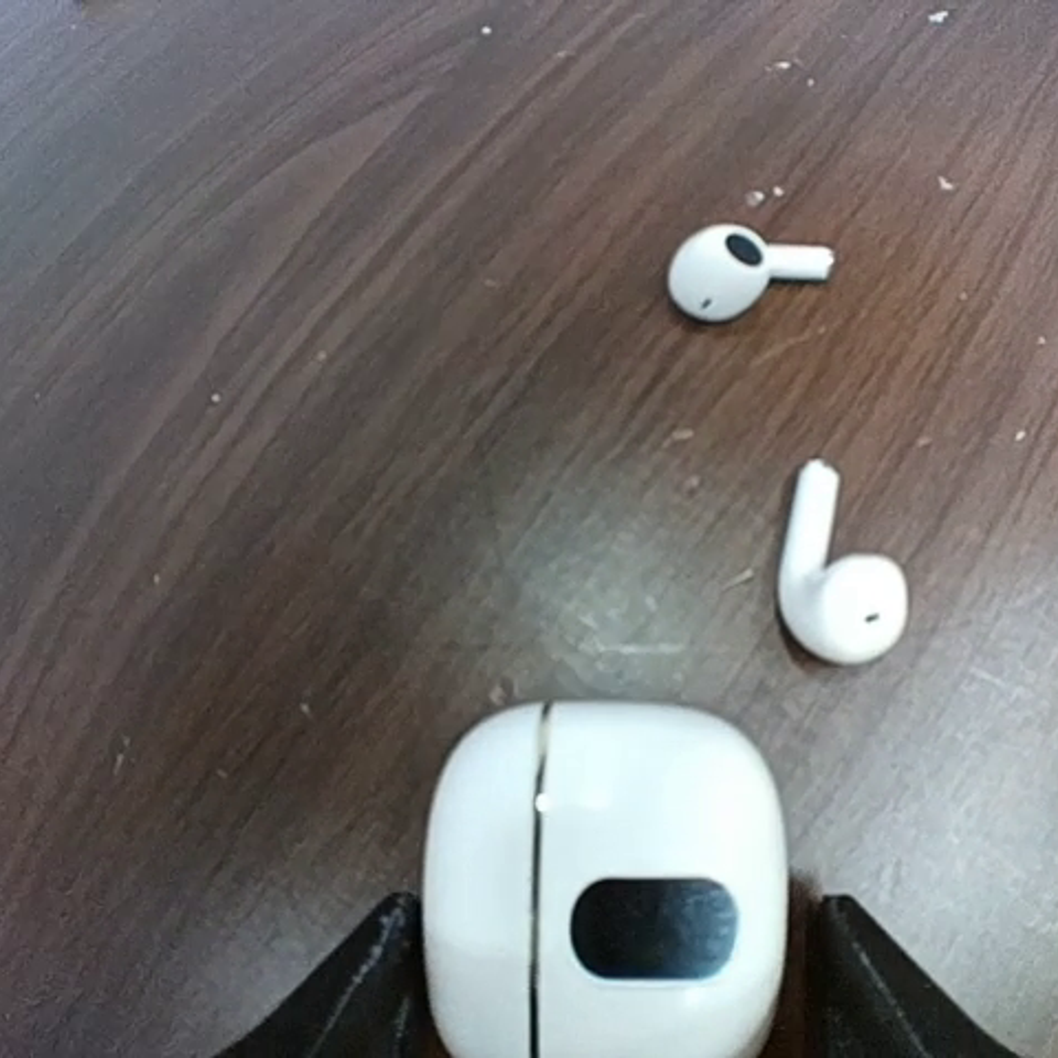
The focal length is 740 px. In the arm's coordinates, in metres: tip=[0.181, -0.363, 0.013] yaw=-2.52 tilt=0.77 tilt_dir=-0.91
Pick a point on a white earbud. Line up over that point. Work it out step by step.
White earbud: at (845, 607)
Where the gripper would land: (620, 936)
Error right in the image ≈ 0.031 m
Error up in the image ≈ 0.044 m
Image right, in the arm's axes = (cos(yaw), sin(yaw)) = (cos(-2.52), sin(-2.52)) = (-0.813, -0.582)
Image up, in the arm's axes = (-sin(yaw), cos(yaw)) = (0.582, -0.813)
Move = error right × image right + error up × image up = 0.031 × (-0.813, -0.582) + 0.044 × (0.582, -0.813) = (0.000, -0.054) m
Goal = tip + move = (0.181, -0.363) + (0.000, -0.054) = (0.181, -0.417) m
Distance to move = √(0.000² + (-0.054)²) = 0.054 m
Lined up before the move (within 0.02 m)? 0.054 ≥ 0.02, so no
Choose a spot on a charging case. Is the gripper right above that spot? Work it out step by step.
Charging case: at (605, 887)
Where the gripper would land: (620, 936)
Error right in the image ≈ -0.001 m
Error up in the image ≈ 0.009 m
Image right, in the arm's axes = (cos(yaw), sin(yaw)) = (cos(-2.52), sin(-2.52)) = (-0.813, -0.582)
Image up, in the arm's axes = (-sin(yaw), cos(yaw)) = (0.582, -0.813)
Move = error right × image right + error up × image up = -0.001 × (-0.813, -0.582) + 0.009 × (0.582, -0.813) = (0.006, -0.007) m
Goal = tip + move = (0.181, -0.363) + (0.006, -0.007) = (0.187, -0.370) m
Distance to move = √(0.006² + (-0.007)²) = 0.009 m
Lined up (within 0.02 m)? 0.009 < 0.02, so yes
